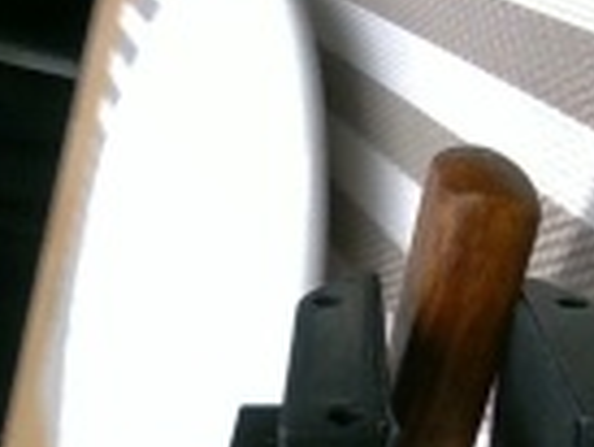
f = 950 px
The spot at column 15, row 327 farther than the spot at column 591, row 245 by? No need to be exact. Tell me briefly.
Close to 184cm.

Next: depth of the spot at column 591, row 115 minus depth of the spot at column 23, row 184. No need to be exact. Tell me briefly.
Just about -212cm.

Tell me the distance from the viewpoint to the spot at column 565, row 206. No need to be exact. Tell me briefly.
13cm from the camera.

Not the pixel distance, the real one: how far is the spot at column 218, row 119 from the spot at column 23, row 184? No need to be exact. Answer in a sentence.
I'd say 207cm.

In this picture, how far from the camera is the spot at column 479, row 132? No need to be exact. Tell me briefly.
15cm or so.

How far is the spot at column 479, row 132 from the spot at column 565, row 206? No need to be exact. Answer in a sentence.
I'd say 3cm.

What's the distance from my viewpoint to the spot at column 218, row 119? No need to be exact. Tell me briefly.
Maybe 27cm.

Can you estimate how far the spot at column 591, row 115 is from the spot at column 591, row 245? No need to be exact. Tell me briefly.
approx 2cm

